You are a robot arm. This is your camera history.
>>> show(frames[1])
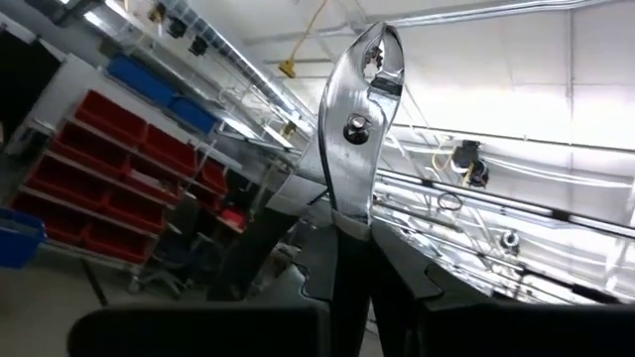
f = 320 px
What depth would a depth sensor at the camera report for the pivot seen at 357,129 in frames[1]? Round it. 0.1 m
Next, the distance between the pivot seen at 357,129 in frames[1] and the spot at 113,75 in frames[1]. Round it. 3.5 m
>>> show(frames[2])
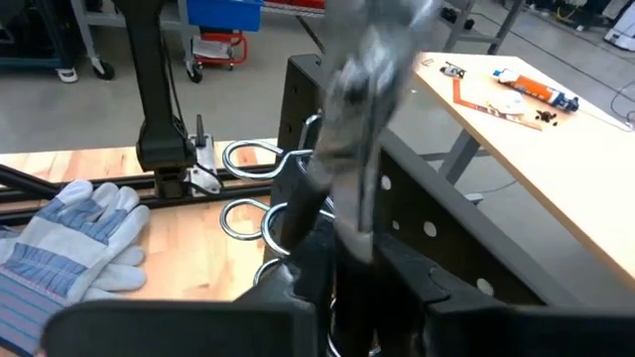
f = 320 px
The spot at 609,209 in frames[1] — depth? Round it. 3.5 m
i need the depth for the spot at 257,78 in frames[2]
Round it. 2.2 m
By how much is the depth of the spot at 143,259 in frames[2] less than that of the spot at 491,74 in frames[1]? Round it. 2.3 m
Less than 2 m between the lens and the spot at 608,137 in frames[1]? No
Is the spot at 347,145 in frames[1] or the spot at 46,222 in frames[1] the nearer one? The spot at 347,145 in frames[1]
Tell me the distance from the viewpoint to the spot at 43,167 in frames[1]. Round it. 2.6 m
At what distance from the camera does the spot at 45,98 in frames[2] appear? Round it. 1.7 m
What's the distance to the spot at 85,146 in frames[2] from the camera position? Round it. 1.5 m
